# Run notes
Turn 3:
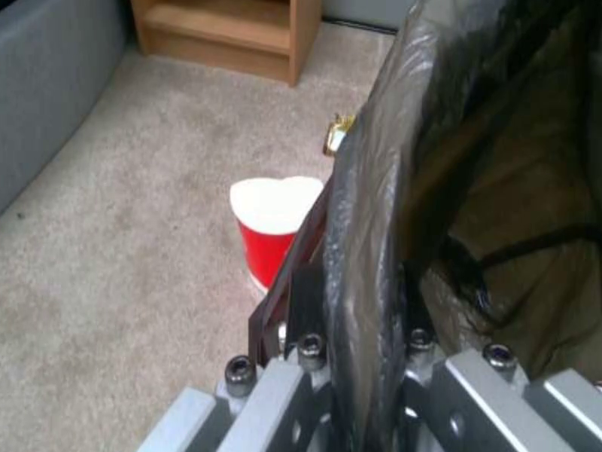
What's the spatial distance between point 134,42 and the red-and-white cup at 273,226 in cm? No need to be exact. That's roughly 72 cm.
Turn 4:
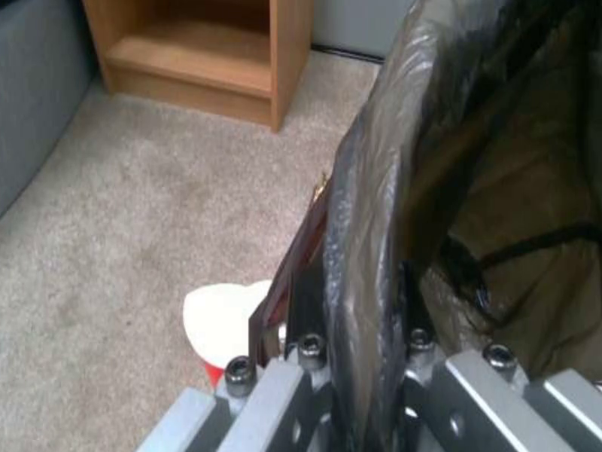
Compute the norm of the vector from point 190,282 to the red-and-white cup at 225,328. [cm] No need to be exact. It's about 20 cm.
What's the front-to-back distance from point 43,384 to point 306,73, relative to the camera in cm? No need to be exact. 47 cm more distance.
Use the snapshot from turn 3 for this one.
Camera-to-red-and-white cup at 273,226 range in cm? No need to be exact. Around 51 cm.
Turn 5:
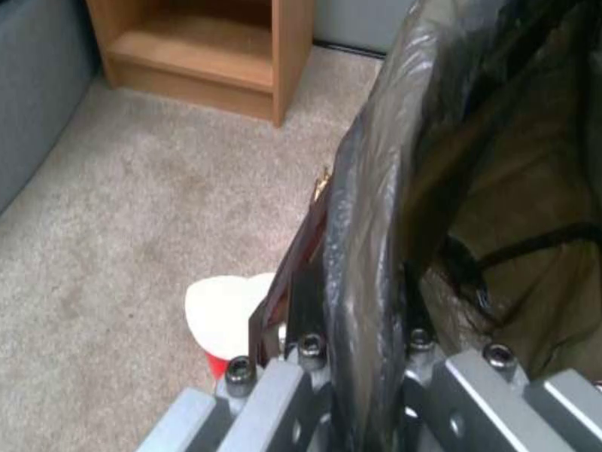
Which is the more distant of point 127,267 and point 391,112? point 127,267
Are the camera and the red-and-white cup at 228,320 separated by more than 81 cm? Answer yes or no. no
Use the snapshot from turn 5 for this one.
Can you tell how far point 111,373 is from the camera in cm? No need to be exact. The depth is 50 cm.
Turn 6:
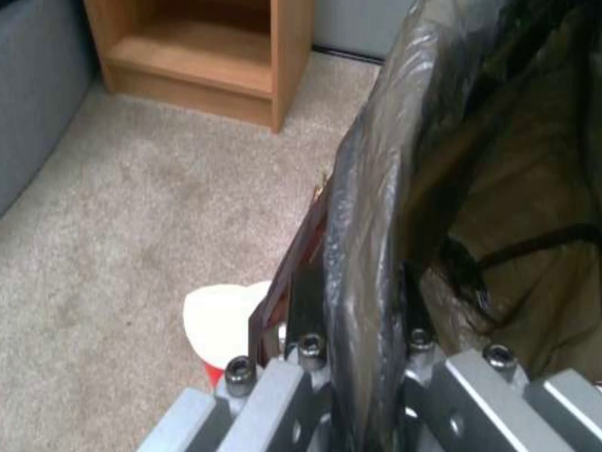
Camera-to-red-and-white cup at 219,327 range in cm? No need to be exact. Depth: 42 cm.
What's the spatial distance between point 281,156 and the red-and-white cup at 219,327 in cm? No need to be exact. 41 cm
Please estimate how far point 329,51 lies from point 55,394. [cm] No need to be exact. About 87 cm, straight-line.
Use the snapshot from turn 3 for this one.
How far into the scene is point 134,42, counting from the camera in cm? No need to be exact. 99 cm from the camera.
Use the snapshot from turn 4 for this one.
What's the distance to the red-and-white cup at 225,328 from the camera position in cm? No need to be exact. I'd estimate 42 cm.
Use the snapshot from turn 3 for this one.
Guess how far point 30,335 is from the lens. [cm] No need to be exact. 52 cm.
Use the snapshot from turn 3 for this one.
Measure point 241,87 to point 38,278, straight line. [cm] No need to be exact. My estimate is 52 cm.
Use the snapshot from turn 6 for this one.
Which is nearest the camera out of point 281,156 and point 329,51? Point 281,156 is closer to the camera.
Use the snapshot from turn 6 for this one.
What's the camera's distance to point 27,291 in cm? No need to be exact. It's 56 cm away.
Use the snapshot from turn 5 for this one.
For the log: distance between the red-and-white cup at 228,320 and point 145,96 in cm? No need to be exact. About 60 cm.
